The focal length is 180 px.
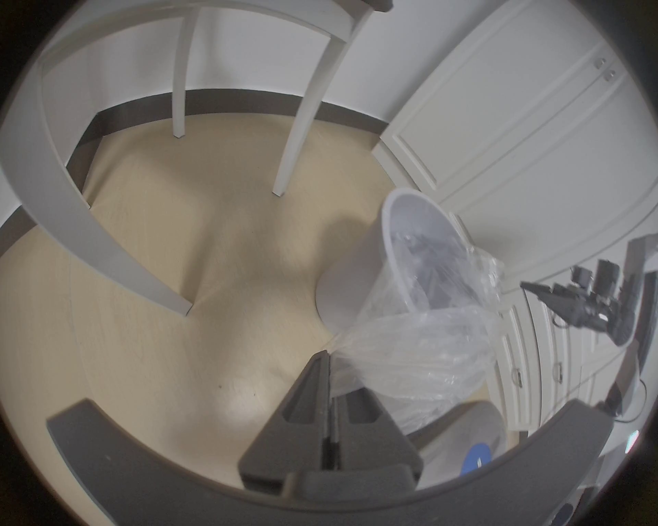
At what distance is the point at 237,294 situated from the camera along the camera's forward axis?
300mm

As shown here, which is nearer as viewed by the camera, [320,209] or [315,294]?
[315,294]

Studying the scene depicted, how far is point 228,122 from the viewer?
445 mm

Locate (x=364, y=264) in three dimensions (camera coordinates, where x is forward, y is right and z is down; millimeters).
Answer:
(210, 43, 2)

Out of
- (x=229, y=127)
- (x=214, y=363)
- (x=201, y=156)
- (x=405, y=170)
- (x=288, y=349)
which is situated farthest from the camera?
(x=405, y=170)

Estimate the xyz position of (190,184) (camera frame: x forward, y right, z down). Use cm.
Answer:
(32.5, -32.1, -18.4)

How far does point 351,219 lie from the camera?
1.663 ft

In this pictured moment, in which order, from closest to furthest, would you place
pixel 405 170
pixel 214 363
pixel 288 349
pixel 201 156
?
pixel 214 363 → pixel 288 349 → pixel 201 156 → pixel 405 170

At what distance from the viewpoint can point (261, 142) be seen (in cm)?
47.1

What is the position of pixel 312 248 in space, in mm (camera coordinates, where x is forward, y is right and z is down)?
(409, -38, -35)

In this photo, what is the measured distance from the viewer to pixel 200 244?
11.76 inches

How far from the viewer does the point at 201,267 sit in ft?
0.937

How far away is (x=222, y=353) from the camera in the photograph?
25.2 centimetres

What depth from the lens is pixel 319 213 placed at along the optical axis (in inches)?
18.13

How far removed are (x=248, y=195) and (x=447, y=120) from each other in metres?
0.699

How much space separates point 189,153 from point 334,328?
0.566 m

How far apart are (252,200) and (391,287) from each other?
14.87 inches

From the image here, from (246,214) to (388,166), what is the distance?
659 millimetres

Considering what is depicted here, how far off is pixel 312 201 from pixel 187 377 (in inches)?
18.74

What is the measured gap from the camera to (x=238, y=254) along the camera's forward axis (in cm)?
32.7

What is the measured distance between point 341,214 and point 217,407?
0.523 metres

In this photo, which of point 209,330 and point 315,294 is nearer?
point 209,330
